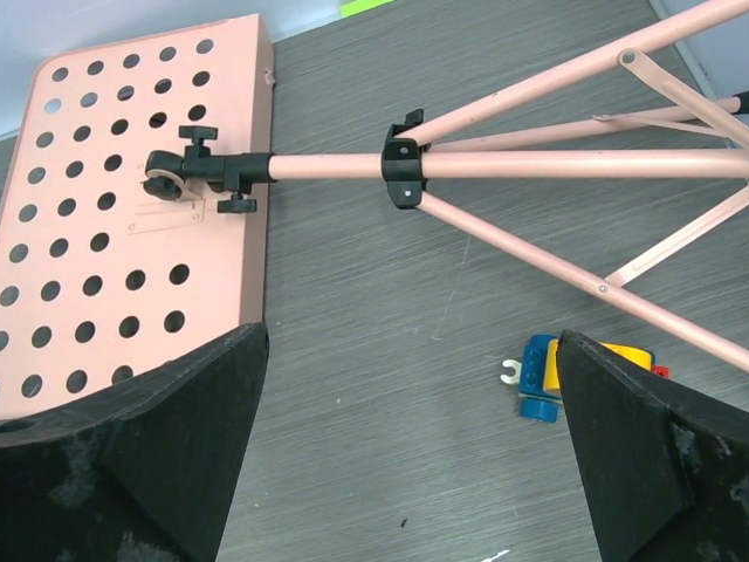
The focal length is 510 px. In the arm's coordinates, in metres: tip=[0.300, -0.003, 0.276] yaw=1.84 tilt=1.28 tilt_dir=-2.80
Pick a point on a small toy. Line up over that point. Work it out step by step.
Small toy: at (540, 377)
Spot straight below the gripper: (487, 432)
Gap right in the image ≈ 0.040 m
Gap up in the image ≈ 0.029 m
Image right, in the arm's axes = (cos(yaw), sin(yaw)) = (cos(1.84), sin(1.84)) = (-0.266, 0.964)
Image up, in the arm's axes = (-sin(yaw), cos(yaw)) = (-0.964, -0.266)
Move = gap right · image right + gap up · image up = 0.040 · (-0.266, 0.964) + 0.029 · (-0.964, -0.266) = (-0.039, 0.031) m
Goal = tip + move = (0.300, -0.003) + (-0.039, 0.031) = (0.261, 0.028) m
Distance to move = √((-0.039)² + 0.031²) = 0.050 m
Already lined up (within 0.02 m)? 0.050 ≥ 0.02, so no
